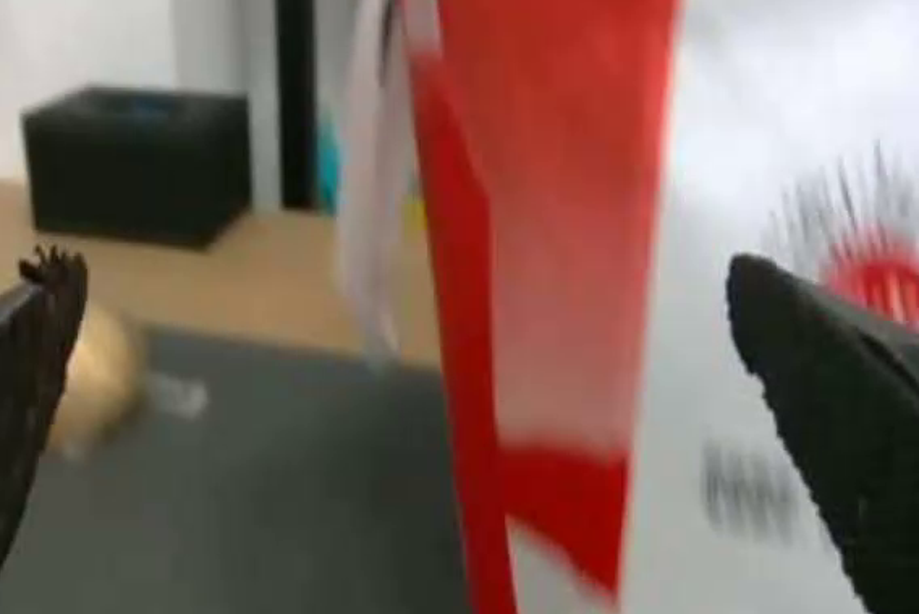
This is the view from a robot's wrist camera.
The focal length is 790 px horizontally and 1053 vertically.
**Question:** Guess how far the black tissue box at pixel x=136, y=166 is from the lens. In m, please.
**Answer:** approximately 0.772 m

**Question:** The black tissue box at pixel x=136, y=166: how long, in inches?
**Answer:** approximately 9.0 in

